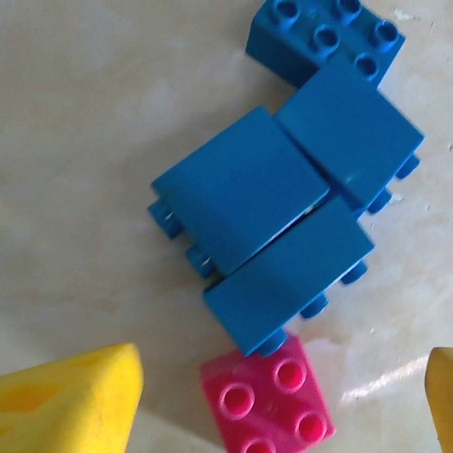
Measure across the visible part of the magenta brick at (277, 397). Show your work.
Actual size ≈ 3.1 cm
Edge pixels: (215, 421), (317, 382)
Size in pixels = √((317 - 215)² + (421 - 382)²) = 109 px
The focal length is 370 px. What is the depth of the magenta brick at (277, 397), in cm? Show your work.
Depth = focal length · actual size / size in pixels = 370 · 3.1 / 109 = 10.5 cm
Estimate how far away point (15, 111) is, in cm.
11.9
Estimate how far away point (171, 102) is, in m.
0.131
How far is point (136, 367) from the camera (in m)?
0.092
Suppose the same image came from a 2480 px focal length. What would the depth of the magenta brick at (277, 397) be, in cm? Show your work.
Depth = focal length · actual size / size in pixels = 2480 · 3.1 / 109 = 70.5 cm
